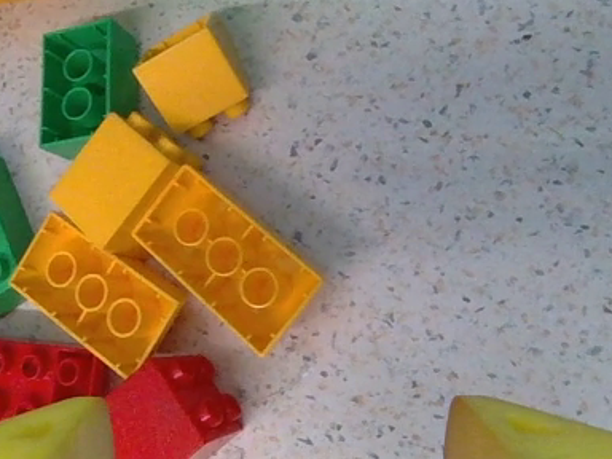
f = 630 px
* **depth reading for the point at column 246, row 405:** 21.7 cm.
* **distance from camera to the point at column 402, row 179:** 21.5 cm.
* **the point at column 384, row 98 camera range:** 22.1 cm.
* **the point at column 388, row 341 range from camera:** 20.8 cm.
